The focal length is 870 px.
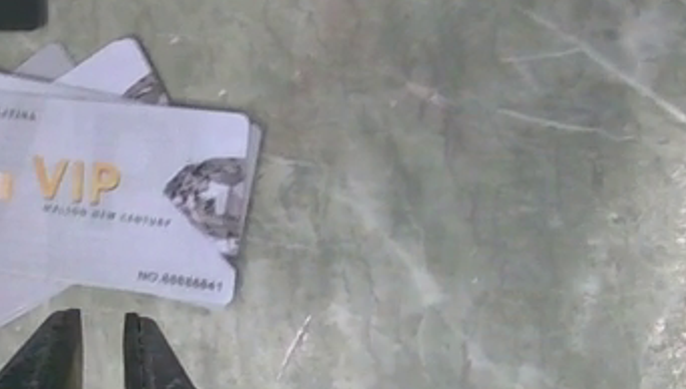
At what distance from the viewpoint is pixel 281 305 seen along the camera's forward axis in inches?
9.73

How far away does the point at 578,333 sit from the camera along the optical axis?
0.243m

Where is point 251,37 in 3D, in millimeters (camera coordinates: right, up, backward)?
(-25, 43, -238)

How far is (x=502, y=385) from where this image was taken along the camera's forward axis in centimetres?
24.6

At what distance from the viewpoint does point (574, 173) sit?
238 millimetres

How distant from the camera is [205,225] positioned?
0.794 ft

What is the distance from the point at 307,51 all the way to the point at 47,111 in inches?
3.00

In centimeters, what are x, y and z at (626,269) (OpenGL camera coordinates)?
(6.9, -1.9, -24.0)

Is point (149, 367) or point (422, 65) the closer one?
point (149, 367)

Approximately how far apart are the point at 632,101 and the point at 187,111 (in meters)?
0.112

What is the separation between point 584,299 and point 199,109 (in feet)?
0.369

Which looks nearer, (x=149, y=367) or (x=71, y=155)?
(x=149, y=367)

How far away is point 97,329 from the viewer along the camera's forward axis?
25.0 cm

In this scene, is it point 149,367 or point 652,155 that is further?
point 652,155

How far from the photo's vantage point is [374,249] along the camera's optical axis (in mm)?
243

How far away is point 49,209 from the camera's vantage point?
0.803 ft

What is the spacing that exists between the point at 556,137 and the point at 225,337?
0.338 ft

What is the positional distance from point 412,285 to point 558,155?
0.162ft

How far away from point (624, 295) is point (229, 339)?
0.341 feet

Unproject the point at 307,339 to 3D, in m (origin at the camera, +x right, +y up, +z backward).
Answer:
(-0.010, -0.041, -0.248)

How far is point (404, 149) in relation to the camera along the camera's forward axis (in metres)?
0.239
